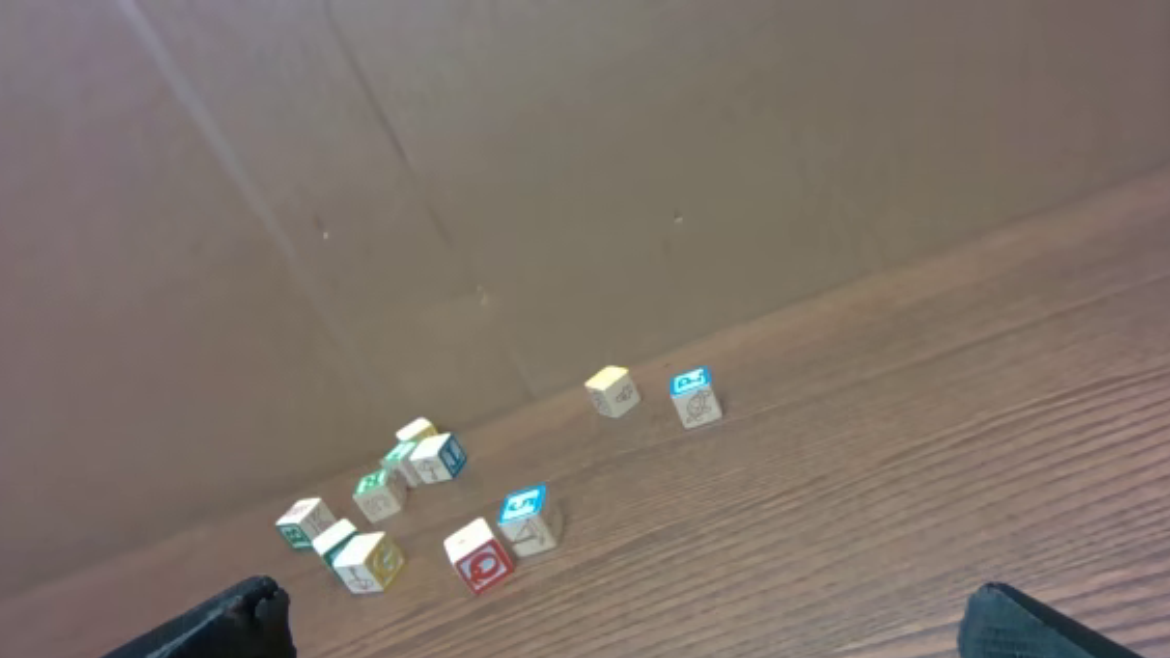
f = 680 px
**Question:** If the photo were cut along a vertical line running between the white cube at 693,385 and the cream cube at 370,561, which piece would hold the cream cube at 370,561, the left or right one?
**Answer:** Left

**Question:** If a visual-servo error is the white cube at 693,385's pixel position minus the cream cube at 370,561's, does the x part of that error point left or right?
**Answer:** Right

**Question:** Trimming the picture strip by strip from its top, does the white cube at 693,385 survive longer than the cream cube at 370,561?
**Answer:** No

